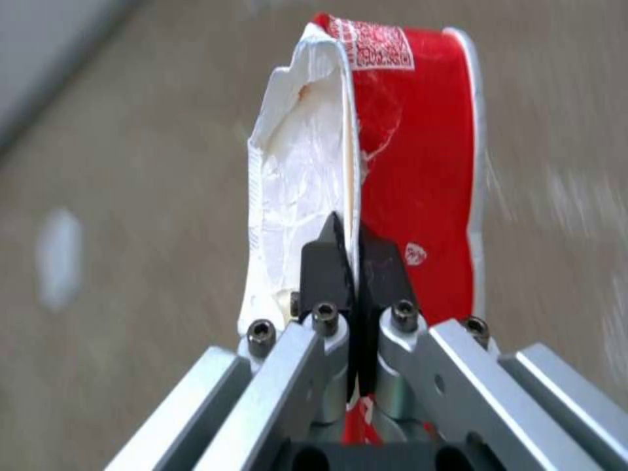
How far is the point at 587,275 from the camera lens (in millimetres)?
340

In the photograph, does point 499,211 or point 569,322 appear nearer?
point 569,322

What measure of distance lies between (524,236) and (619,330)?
0.111m

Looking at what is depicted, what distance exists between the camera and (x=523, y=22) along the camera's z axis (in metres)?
0.551

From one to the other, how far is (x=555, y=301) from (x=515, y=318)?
42 mm

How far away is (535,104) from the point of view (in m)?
0.464

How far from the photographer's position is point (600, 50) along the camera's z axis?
46.0 cm

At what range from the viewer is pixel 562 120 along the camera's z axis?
0.436 m

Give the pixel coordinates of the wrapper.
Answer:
(406, 163)

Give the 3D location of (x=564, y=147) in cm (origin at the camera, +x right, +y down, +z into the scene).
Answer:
(32.9, -8.8, 41.6)

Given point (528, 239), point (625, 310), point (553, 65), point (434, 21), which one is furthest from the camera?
point (434, 21)

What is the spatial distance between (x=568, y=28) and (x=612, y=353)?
1.332ft

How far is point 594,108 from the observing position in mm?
423

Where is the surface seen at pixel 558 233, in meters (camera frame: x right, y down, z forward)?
(0.287, -0.003, 0.372)

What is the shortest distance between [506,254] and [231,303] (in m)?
0.391

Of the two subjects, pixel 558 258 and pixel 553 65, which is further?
pixel 553 65

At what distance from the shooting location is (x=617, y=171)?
0.375m

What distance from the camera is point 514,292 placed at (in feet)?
1.189
